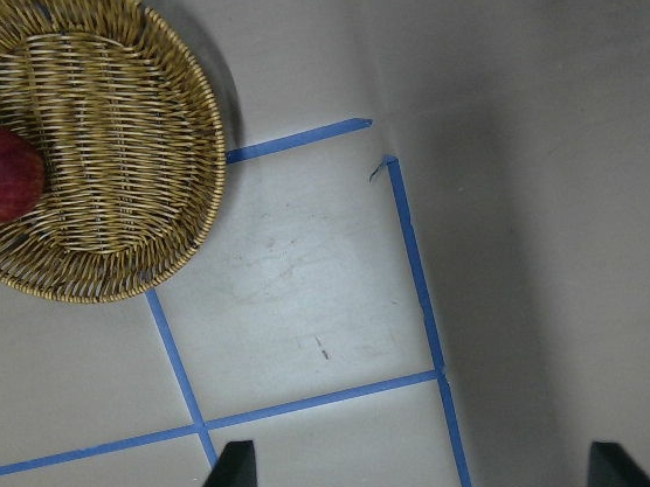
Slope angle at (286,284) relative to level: 0°
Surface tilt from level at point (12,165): 65°
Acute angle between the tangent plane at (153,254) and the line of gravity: 50°
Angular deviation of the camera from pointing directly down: 12°
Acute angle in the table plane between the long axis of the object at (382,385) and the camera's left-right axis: 15°
